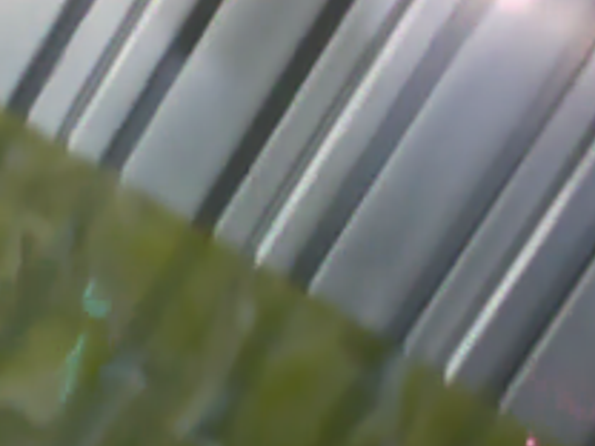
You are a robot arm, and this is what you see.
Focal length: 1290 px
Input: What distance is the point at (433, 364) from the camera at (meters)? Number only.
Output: 0.473
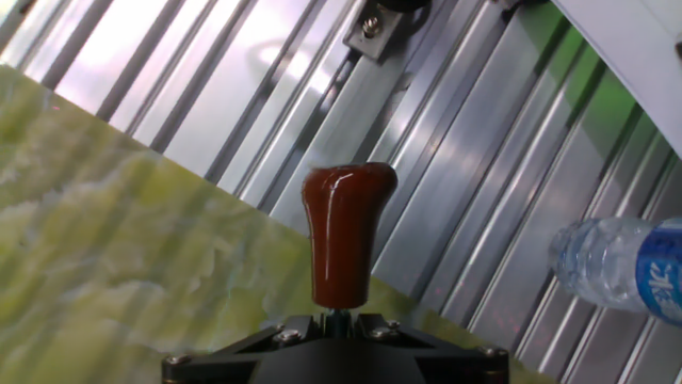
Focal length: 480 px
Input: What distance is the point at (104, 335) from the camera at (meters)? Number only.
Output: 0.308
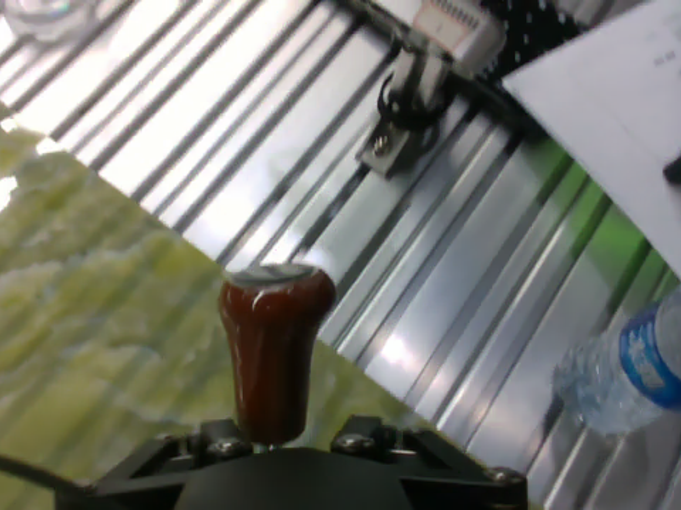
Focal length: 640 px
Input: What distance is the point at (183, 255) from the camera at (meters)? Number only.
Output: 0.443
